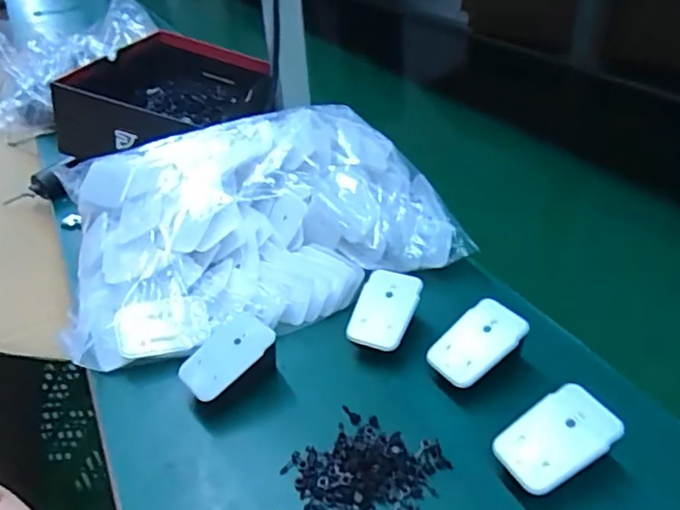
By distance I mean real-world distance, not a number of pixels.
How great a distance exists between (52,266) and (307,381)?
1.933ft

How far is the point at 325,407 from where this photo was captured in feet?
1.369

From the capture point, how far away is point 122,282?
0.475 meters

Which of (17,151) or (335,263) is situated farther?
(17,151)

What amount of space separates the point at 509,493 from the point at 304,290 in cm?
22.6

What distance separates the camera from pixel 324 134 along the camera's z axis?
557mm

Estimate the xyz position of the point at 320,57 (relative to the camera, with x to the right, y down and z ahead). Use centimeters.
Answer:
(-4.2, -42.1, 122.9)

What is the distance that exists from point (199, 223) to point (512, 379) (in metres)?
0.285

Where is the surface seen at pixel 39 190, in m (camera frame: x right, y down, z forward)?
(-0.351, -0.075, 0.673)

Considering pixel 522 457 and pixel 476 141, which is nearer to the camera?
pixel 522 457

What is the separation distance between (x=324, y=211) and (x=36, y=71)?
616 millimetres

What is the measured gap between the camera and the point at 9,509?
29.5cm

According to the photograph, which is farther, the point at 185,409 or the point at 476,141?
the point at 476,141

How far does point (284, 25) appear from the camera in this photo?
0.695 metres

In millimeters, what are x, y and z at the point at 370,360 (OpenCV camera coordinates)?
(24, 83, 456)

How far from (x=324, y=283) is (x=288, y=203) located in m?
0.092

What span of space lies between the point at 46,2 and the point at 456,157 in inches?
62.45

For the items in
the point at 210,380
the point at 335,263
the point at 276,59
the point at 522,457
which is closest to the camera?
the point at 522,457

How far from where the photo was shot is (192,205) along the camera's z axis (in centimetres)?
50.9

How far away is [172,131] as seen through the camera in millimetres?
600

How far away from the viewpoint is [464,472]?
1.208 feet

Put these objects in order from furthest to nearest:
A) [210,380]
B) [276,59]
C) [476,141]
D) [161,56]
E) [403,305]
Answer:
[476,141] → [161,56] → [276,59] → [403,305] → [210,380]

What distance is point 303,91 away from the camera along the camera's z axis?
2.480ft
